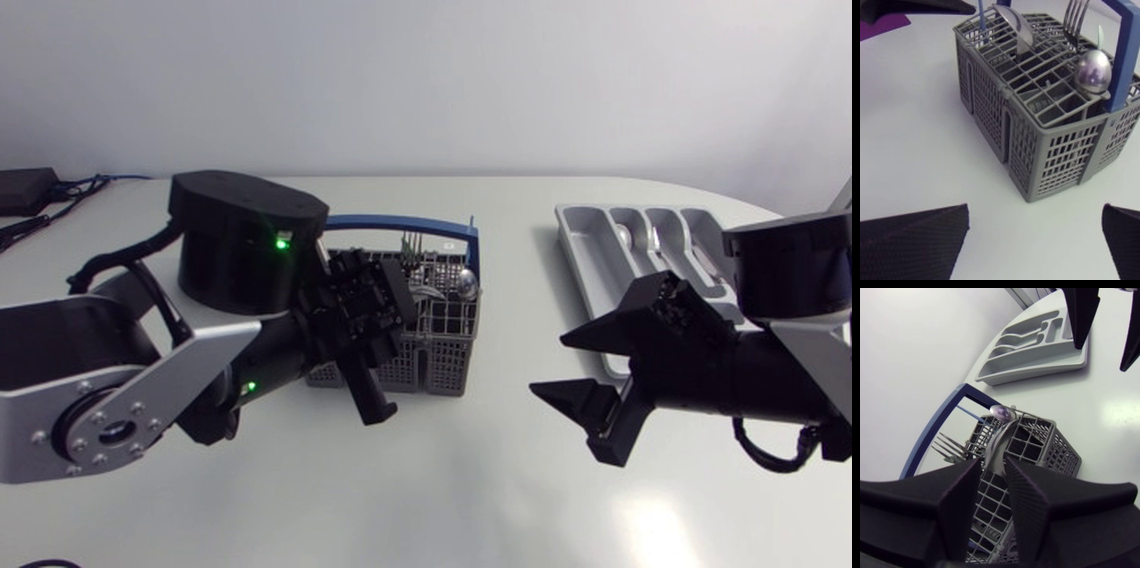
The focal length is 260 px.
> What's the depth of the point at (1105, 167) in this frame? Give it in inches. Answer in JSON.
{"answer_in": 12.3}
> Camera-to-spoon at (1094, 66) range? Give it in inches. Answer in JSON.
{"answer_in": 7.0}
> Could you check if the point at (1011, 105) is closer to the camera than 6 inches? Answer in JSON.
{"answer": false}
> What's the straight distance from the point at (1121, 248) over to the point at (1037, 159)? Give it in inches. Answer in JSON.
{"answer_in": 5.4}
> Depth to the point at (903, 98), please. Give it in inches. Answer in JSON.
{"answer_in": 15.9}
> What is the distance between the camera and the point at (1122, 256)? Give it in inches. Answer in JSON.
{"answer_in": 3.2}
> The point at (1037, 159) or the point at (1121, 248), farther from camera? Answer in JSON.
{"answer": "point at (1037, 159)"}
